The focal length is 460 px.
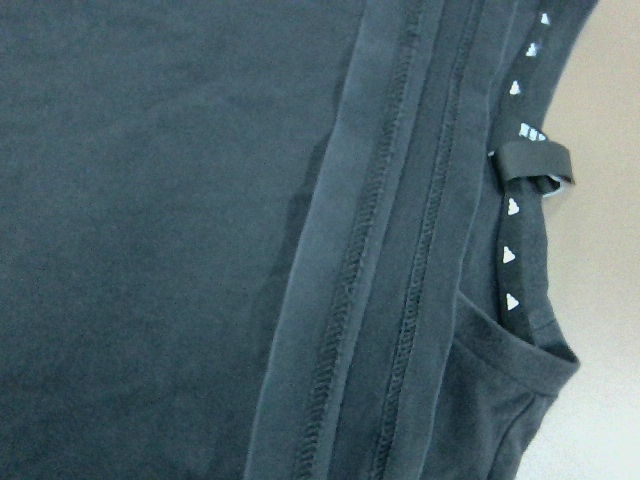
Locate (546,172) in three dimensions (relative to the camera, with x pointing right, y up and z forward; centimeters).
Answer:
(9.9, 2.9, 20.3)

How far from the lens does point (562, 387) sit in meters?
0.188

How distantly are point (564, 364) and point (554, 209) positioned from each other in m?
0.067

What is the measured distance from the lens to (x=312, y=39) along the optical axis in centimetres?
21.1

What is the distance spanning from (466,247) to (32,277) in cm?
16.5

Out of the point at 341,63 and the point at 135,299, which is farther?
the point at 341,63

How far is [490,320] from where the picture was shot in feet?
0.593

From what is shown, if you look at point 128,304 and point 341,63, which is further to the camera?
point 341,63

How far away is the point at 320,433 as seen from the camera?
0.532 ft

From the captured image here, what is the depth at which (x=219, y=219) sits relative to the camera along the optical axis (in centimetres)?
18.4

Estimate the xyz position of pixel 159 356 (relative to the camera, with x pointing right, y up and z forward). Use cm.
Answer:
(-5.8, -4.2, 16.5)

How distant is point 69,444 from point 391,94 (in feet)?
0.594

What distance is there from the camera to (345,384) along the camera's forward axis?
16.9 centimetres

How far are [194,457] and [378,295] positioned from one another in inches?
3.43

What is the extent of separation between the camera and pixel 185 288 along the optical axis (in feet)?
0.568

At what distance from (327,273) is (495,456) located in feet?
0.308

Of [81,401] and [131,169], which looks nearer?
[81,401]

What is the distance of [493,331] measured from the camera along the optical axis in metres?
0.180

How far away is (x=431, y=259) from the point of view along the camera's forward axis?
0.185 meters

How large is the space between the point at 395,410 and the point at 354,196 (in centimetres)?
8.3

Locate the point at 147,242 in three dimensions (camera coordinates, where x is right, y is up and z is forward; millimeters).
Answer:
(-66, -1, 177)
